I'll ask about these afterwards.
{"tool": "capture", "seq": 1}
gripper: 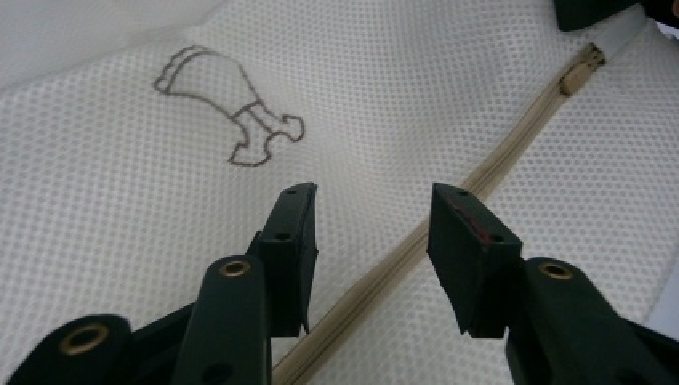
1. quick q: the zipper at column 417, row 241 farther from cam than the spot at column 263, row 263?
yes
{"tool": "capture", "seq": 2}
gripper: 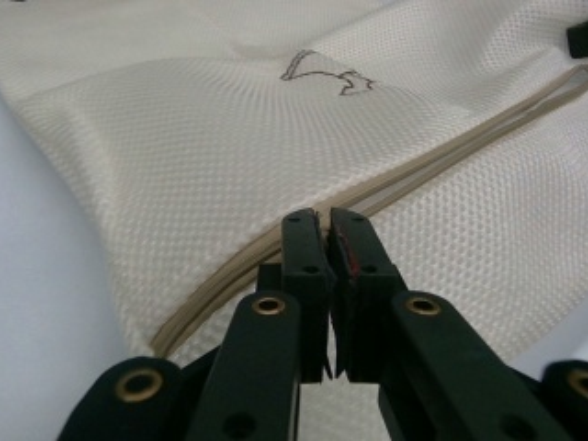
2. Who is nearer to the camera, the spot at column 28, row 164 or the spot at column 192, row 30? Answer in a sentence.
The nearer to the camera, of the spot at column 28, row 164 and the spot at column 192, row 30, is the spot at column 28, row 164.
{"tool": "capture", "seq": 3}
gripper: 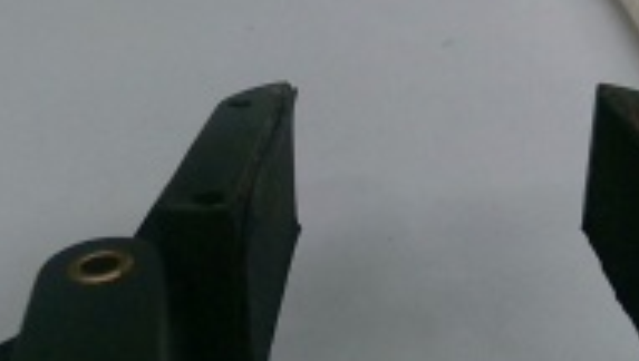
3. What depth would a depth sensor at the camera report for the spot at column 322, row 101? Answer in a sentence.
The spot at column 322, row 101 lies at roughly 18 cm from the camera.
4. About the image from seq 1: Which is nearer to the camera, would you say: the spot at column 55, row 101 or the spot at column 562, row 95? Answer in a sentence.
Looking at the spot at column 55, row 101 and the spot at column 562, row 95, the camera sits closer to the spot at column 55, row 101.
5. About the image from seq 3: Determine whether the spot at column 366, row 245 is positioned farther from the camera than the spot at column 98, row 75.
no
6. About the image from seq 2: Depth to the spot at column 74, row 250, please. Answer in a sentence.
The z-distance from the camera to the spot at column 74, row 250 is 20 cm.
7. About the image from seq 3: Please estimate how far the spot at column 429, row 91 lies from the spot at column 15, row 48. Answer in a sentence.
In the real scene, the spot at column 429, row 91 and the spot at column 15, row 48 are separated by 11 cm, point to point.
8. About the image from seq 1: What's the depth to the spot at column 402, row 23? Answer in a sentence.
Relative to the camera, the spot at column 402, row 23 sits at a depth of 22 cm.
